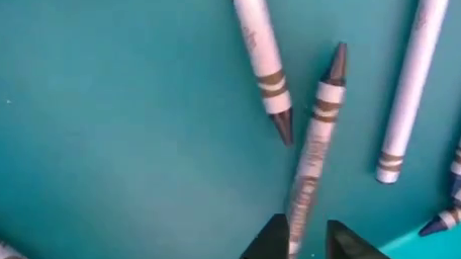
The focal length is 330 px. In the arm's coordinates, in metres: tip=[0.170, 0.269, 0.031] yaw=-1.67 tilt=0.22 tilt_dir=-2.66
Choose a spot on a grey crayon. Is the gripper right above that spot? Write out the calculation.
Grey crayon: pixel (312, 158)
Spot straight below the gripper: (300, 208)
Offset right in the image ≈ 0.004 m
Offset up in the image ≈ 0.020 m
Image right, in the arm's axes = (cos(yaw), sin(yaw)) = (cos(-1.67), sin(-1.67)) = (-0.099, -0.995)
Image up, in the arm's axes = (-sin(yaw), cos(yaw)) = (0.995, -0.099)
Move = offset right × image right + offset up × image up = 0.004 × (-0.099, -0.995) + 0.020 × (0.995, -0.099) = (0.020, -0.006) m
Goal = tip + move = (0.170, 0.269) + (0.020, -0.006) = (0.190, 0.263) m
Distance to move = √(0.020² + (-0.006)²) = 0.021 m
Lined up (within 0.02 m)? 0.021 ≥ 0.02, so no
